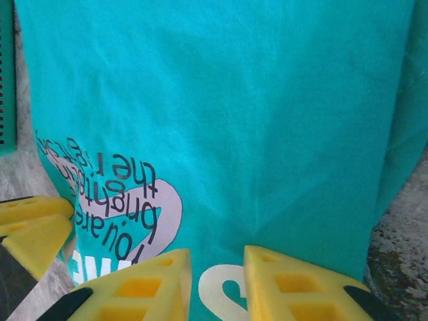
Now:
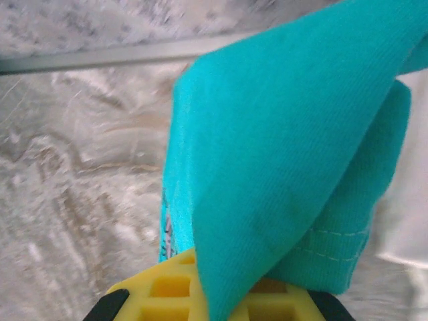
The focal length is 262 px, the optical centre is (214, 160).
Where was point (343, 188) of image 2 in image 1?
moved
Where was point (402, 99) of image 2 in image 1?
moved
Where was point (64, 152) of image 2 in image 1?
out of view
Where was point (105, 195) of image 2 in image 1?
out of view
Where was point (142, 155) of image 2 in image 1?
out of view
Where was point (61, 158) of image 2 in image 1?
out of view
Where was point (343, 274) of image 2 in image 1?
moved
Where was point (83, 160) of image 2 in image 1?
out of view
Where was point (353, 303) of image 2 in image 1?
out of view
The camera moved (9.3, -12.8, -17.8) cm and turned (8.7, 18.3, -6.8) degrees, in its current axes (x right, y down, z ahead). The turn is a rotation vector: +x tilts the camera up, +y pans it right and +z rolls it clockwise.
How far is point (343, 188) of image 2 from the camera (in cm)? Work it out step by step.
In image 1: it moved, so can't triangulate
Depth: about 6.3 cm
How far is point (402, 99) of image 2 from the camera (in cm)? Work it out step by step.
In image 1: it moved, so can't triangulate
Depth: about 6.0 cm
